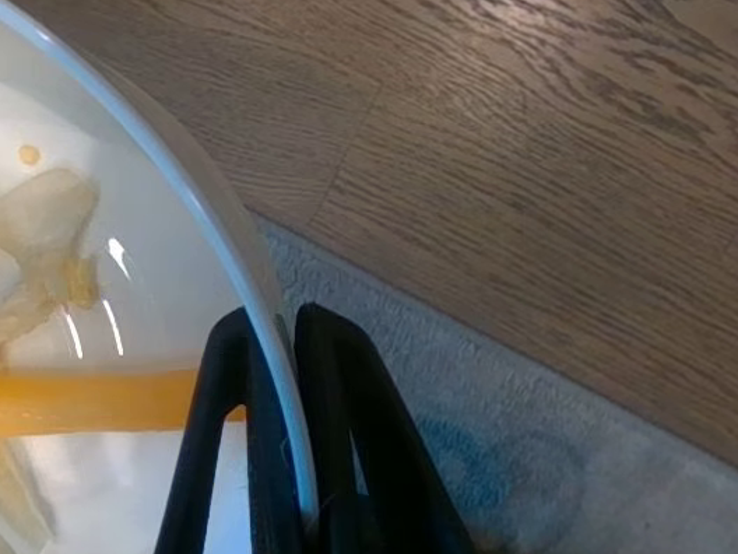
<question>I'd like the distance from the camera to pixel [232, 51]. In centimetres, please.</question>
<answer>75.0</answer>
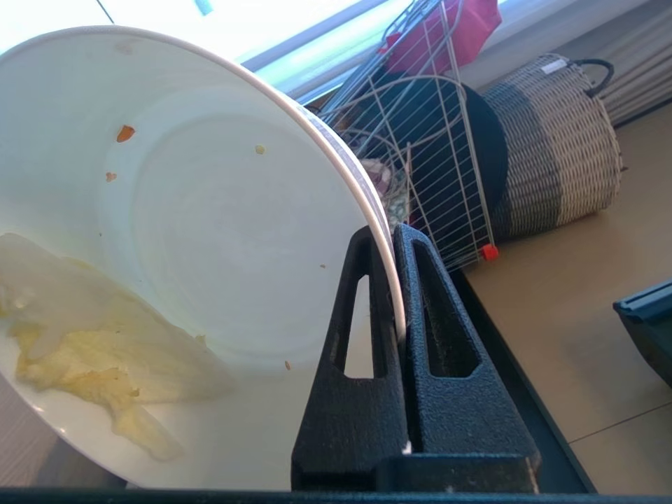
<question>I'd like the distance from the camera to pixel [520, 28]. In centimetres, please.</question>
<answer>95.2</answer>
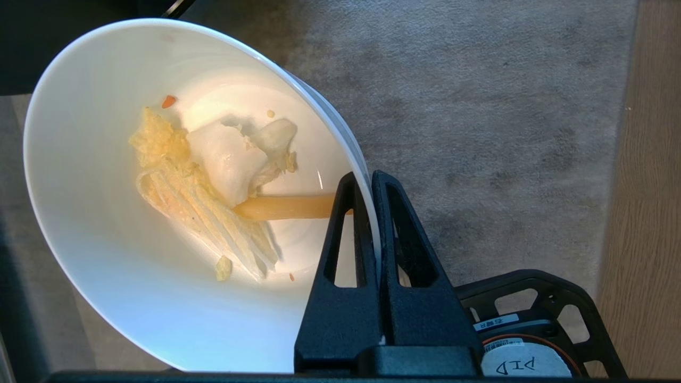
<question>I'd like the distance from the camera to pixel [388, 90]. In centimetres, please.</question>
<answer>73.5</answer>
